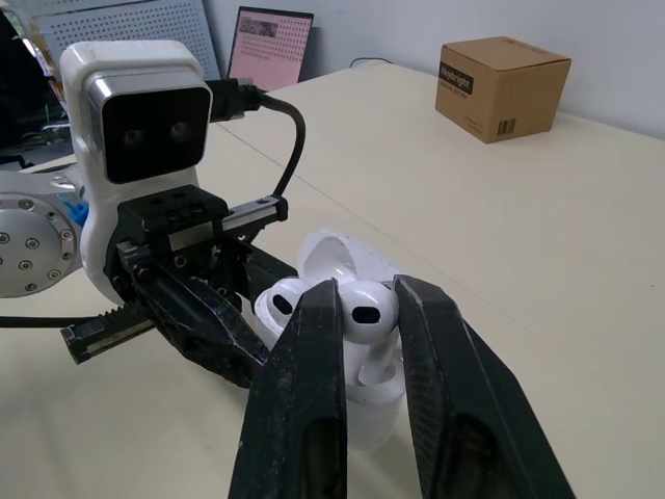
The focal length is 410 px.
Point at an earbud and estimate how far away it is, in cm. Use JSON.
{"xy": [285, 293], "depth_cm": 11.6}
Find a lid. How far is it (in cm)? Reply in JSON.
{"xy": [500, 52], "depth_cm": 52.2}
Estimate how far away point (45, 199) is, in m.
0.199
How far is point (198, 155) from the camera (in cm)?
17.1
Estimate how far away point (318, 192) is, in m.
0.468
